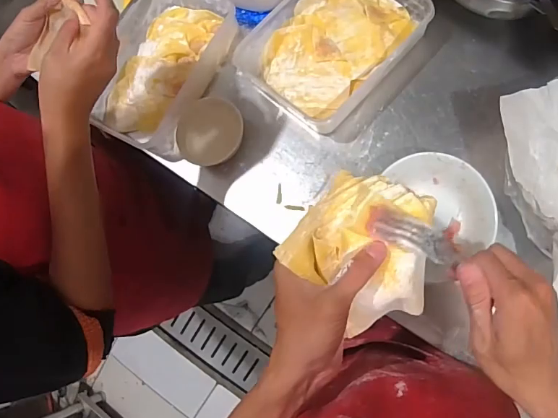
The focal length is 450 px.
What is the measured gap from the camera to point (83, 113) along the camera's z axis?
1.250ft

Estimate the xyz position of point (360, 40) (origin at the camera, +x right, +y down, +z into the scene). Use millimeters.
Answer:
(104, -227, 561)

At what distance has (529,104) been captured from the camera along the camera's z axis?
451 millimetres

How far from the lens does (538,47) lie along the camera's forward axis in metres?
0.591

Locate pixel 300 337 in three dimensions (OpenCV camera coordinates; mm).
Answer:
(15, 93, 315)

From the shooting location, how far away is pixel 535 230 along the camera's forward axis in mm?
449

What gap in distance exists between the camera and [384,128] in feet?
1.888

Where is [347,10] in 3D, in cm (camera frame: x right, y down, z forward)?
(9.0, -27.7, 57.1)

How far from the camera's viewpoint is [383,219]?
0.302 meters

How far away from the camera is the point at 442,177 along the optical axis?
0.522 metres

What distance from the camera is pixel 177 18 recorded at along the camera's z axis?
0.641 meters

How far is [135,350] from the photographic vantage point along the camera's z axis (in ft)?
4.946
